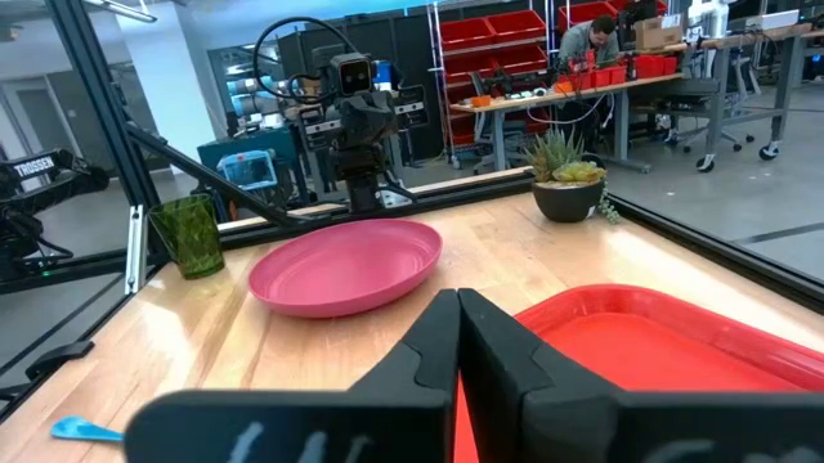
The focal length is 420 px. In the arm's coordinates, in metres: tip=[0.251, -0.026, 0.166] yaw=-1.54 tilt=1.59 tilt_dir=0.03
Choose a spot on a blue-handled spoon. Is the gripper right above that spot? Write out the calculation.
Blue-handled spoon: pixel (72, 428)
Where the gripper would land: below the picture
Offset right in the picture ≈ -0.334 m
Offset up in the picture ≈ 0.175 m
Picture right, in the arm's axes = (cos(yaw), sin(yaw)) = (cos(-1.54), sin(-1.54)) = (0.031, -1.000)
Picture up, in the arm's axes = (-sin(yaw), cos(yaw)) = (1.000, 0.031)
Move = offset right × picture right + offset up × picture up = -0.334 × (0.031, -1.000) + 0.175 × (1.000, 0.031) = (0.165, 0.339) m
Goal = tip + move = (0.251, -0.026) + (0.165, 0.339) = (0.416, 0.313) m
Distance to move = √(0.165² + 0.339²) = 0.377 m
Lined up (within 0.02 m)? 0.377 ≥ 0.02, so no
